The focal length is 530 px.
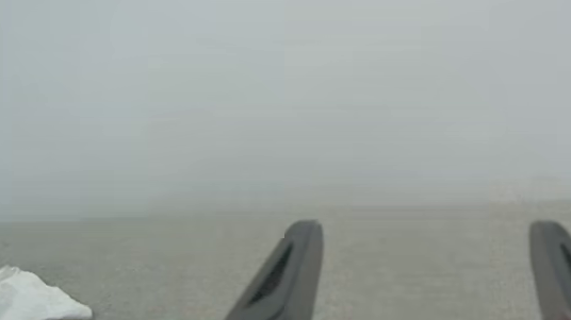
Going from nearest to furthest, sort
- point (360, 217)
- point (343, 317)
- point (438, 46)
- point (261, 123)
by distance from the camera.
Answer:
point (343, 317), point (360, 217), point (438, 46), point (261, 123)

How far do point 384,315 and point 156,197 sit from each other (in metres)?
0.531

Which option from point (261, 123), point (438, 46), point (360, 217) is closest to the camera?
point (360, 217)

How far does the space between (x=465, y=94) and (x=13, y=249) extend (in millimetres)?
493

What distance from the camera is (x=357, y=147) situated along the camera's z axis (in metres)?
0.665

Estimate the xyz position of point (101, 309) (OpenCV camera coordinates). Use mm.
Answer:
(-134, 113, 425)

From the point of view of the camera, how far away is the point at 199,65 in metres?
0.689

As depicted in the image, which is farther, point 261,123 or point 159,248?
point 261,123

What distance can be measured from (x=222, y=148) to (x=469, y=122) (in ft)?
1.065

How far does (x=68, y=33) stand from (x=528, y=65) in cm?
55.7

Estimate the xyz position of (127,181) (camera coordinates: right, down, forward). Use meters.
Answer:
(-0.216, 0.032, 0.812)

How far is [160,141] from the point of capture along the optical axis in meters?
0.761

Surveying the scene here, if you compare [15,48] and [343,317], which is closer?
[343,317]

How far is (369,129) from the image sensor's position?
25.56 inches

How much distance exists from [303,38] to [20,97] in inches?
16.21

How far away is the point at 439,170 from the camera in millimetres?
642

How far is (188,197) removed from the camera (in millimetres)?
789

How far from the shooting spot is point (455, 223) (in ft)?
1.407

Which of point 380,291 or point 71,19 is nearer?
point 380,291

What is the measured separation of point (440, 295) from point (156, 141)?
51.3 centimetres

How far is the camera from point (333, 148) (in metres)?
0.678

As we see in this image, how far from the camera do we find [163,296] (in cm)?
42.1

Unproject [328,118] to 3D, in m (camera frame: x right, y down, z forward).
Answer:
(0.054, -0.052, 0.663)
